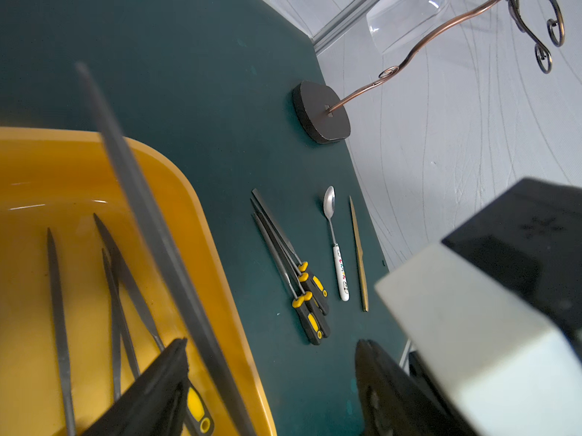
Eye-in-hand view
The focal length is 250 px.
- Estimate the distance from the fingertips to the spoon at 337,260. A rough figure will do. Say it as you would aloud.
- thirty-two centimetres
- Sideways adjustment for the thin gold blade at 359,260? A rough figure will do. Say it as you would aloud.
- sixteen centimetres to the right
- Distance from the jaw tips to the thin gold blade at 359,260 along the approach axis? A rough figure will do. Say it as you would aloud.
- thirty-two centimetres
